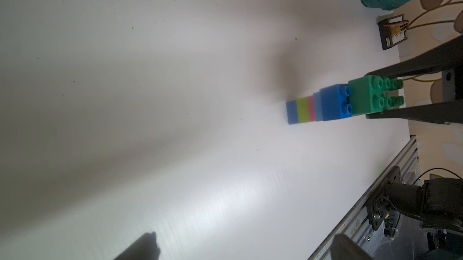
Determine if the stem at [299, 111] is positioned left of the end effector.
No.
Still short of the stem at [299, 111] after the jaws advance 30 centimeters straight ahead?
No.
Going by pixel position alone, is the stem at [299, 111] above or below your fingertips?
Above.
